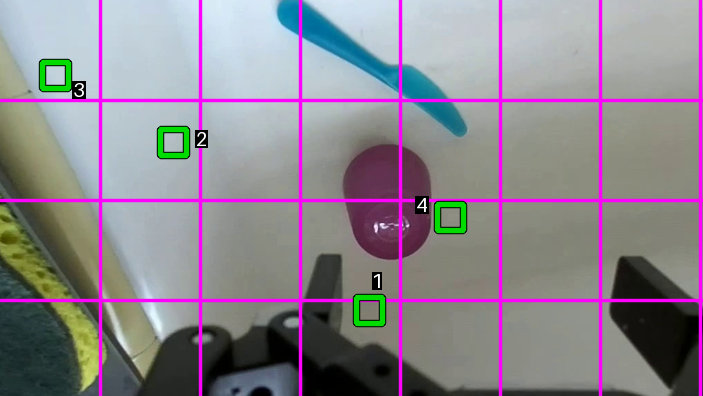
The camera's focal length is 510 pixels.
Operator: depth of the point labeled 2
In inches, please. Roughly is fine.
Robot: 14 inches
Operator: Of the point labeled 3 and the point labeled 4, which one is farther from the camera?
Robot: the point labeled 4
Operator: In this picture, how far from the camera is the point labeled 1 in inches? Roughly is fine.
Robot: 19 inches
